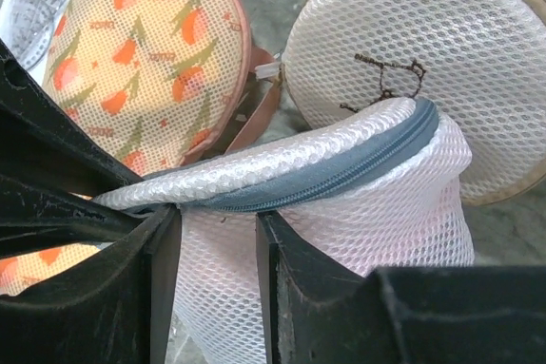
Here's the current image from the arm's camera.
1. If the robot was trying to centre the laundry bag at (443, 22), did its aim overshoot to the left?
Yes
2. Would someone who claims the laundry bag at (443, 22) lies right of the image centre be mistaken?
No
